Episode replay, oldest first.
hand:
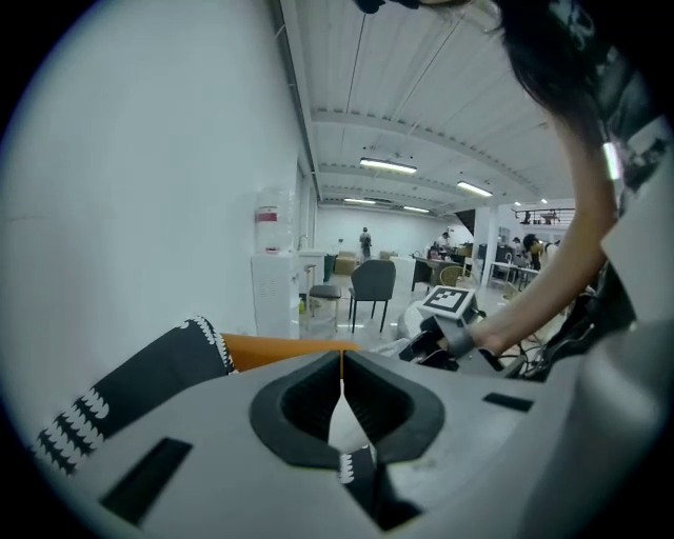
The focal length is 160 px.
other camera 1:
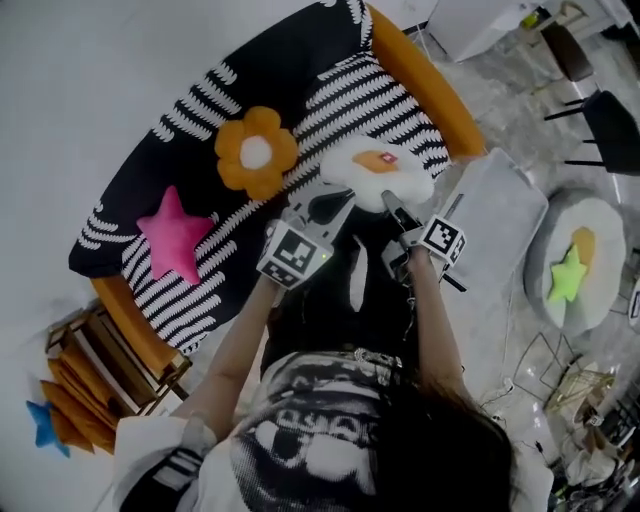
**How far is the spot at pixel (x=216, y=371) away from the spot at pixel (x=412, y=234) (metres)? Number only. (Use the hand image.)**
5.68

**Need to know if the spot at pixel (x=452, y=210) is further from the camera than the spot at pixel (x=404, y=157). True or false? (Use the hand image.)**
True

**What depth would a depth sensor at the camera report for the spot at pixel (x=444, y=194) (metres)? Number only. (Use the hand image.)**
4.25

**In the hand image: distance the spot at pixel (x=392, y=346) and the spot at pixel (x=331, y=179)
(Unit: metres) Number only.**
4.65

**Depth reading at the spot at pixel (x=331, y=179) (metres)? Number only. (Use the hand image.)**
4.31

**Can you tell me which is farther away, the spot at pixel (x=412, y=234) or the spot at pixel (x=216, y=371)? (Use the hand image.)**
spot at pixel (x=412, y=234)

